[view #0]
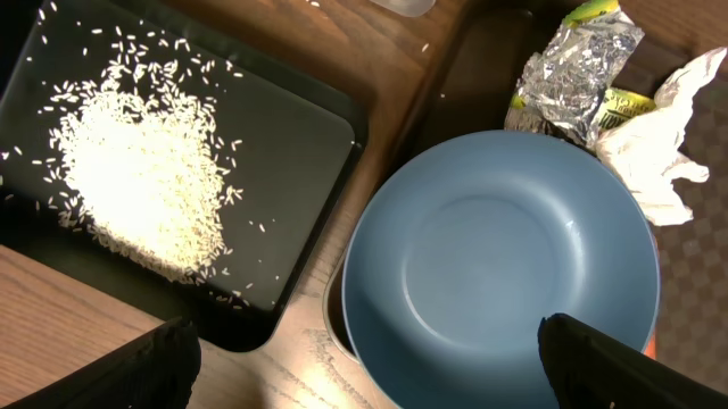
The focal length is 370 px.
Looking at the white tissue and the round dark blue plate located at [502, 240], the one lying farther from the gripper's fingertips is the white tissue.
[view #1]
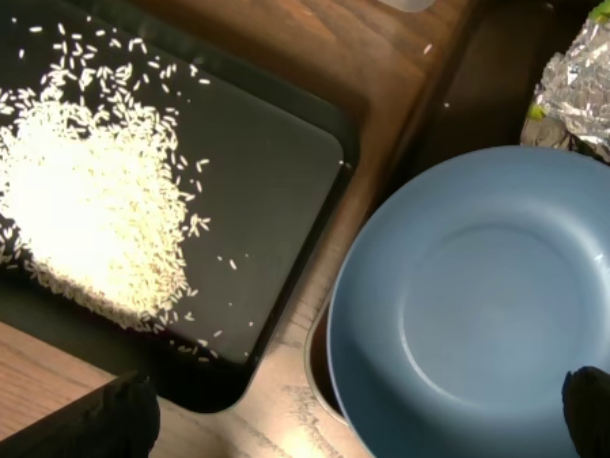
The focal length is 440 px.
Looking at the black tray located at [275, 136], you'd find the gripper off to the right in this shot.
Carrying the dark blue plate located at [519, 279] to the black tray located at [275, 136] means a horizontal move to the left in the frame.
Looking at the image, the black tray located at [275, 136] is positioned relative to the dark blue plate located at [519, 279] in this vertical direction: up.
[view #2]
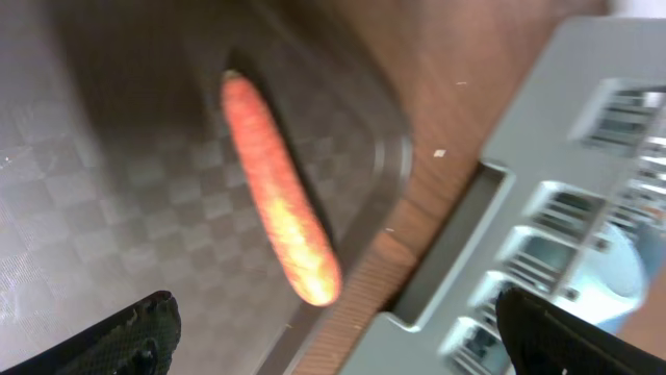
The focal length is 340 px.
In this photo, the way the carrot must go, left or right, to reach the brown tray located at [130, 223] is left.
